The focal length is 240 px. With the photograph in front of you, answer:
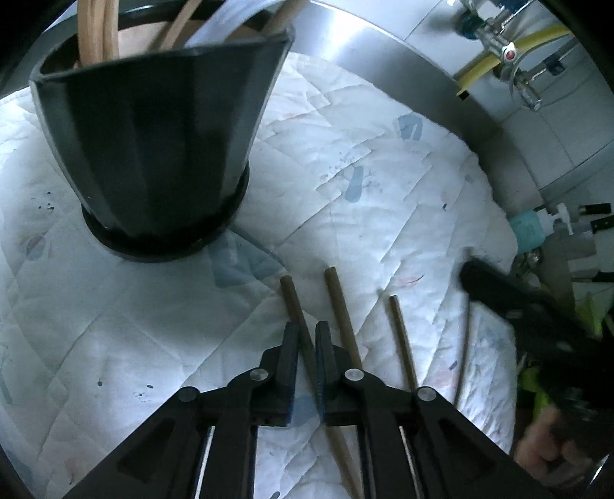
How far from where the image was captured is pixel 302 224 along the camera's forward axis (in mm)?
157

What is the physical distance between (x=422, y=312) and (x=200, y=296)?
0.541 feet

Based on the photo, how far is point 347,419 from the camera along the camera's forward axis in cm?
6.6

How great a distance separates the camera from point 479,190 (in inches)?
11.52

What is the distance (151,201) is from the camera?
0.073 m

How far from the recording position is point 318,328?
0.379ft

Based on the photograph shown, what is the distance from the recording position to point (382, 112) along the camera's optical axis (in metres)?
0.215

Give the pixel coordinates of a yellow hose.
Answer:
(481, 68)

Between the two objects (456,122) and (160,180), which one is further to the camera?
(456,122)

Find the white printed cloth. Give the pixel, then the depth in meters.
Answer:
(384, 173), 0.212 meters

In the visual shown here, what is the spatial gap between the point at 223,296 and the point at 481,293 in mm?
134

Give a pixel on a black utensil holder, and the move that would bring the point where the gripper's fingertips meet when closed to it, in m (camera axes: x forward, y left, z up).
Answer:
(154,134), offset (-0.084, 0.041, 0.070)

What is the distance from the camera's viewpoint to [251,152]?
15.9 cm

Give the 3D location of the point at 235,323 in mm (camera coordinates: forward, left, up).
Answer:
(121, 39, -31)

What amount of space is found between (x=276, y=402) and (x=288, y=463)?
76mm

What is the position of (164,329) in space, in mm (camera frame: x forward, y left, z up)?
(104, 74, -33)

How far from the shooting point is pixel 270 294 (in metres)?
0.134

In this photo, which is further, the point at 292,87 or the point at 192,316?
the point at 292,87

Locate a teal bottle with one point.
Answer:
(530,230)

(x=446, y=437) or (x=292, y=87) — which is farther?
(x=292, y=87)

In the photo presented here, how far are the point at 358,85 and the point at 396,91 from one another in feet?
0.207
